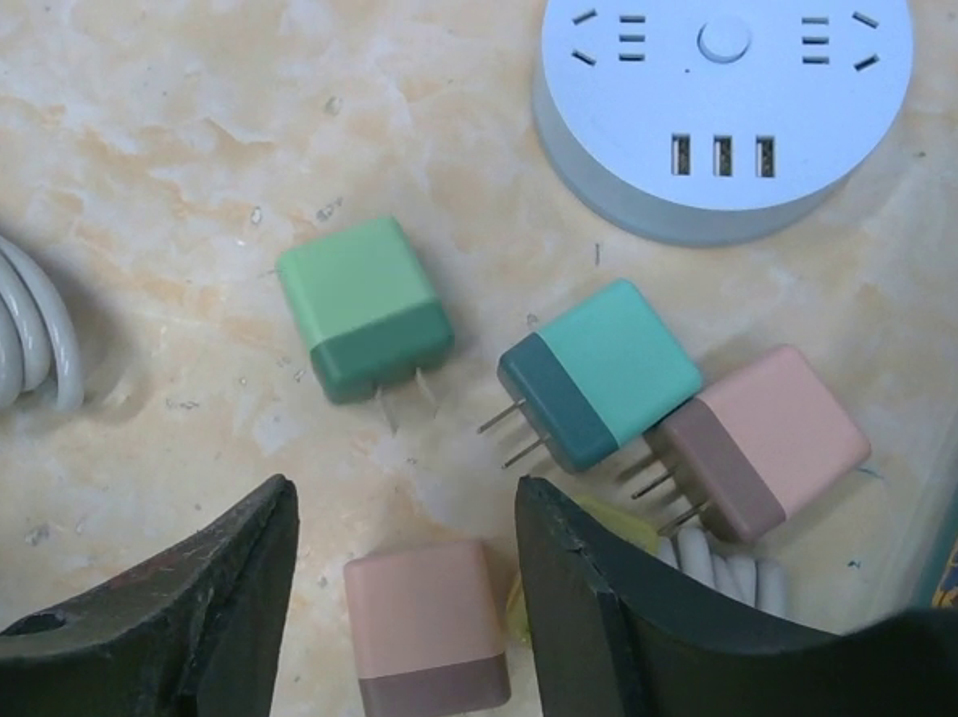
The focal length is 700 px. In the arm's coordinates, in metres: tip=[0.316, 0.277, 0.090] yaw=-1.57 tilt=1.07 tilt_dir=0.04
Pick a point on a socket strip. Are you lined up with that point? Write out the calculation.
Socket strip: at (716, 105)
Spot straight below the gripper: (429, 502)
Error right in the picture: about 0.085 m
Error up in the picture: about 0.114 m
Picture right, in the arm's axes = (cos(yaw), sin(yaw)) = (cos(-1.57), sin(-1.57)) = (0.001, -1.000)
Picture up, in the arm's axes = (-sin(yaw), cos(yaw)) = (1.000, 0.001)
Move = error right * picture right + error up * picture up = 0.085 * (0.001, -1.000) + 0.114 * (1.000, 0.001) = (0.114, -0.085) m
New position = tip + move = (0.316, 0.277) + (0.114, -0.085) = (0.430, 0.192) m
Distance to move = sqrt(0.114^2 + (-0.085)^2) = 0.142 m
Lined up (within 0.02 m)? 0.142 >= 0.02, so no
